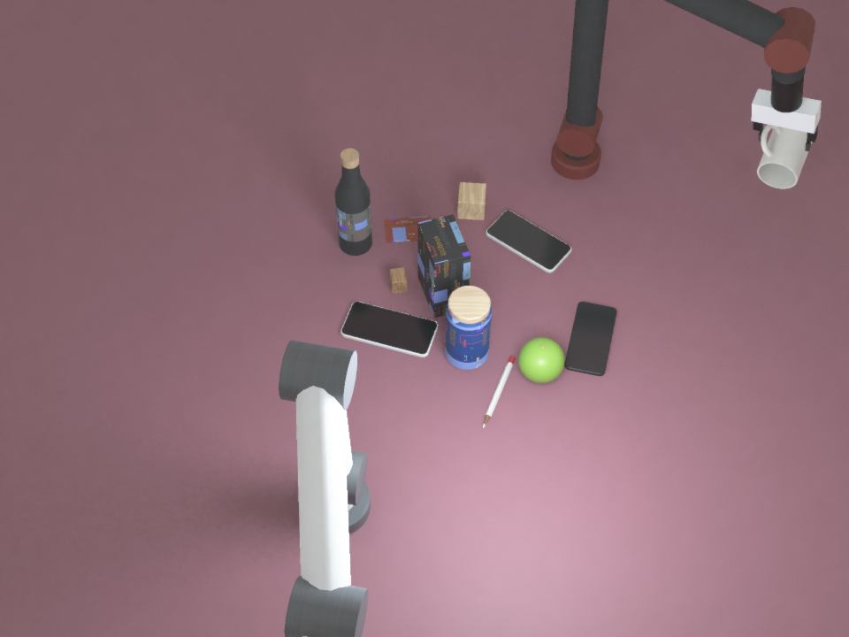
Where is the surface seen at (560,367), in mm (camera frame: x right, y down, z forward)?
(221, 80, 2134)

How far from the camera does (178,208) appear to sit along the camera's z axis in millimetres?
2388

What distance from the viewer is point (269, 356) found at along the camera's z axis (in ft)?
7.225

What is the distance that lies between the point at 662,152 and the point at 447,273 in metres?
0.569

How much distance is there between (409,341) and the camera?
2210 mm

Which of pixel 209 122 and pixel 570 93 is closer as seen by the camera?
pixel 570 93

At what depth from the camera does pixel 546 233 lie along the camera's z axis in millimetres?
2345

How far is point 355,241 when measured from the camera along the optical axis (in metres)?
2.293

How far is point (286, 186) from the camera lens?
2.419 m

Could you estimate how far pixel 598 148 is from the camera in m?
2.427

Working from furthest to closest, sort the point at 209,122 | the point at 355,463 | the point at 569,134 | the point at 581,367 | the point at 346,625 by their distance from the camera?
the point at 209,122 > the point at 569,134 > the point at 581,367 > the point at 355,463 > the point at 346,625

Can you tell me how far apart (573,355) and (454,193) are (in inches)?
16.22

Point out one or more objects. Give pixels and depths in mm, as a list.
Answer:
- phone (591,339): 2213 mm
- card (402,228): 2360 mm

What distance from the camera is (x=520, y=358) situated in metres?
2.145

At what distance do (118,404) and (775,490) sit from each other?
106.5 centimetres

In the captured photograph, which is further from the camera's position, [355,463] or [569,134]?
[569,134]

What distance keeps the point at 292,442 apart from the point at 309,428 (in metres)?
0.467

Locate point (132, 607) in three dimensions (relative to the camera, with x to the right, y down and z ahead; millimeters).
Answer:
(-434, 429, 1944)
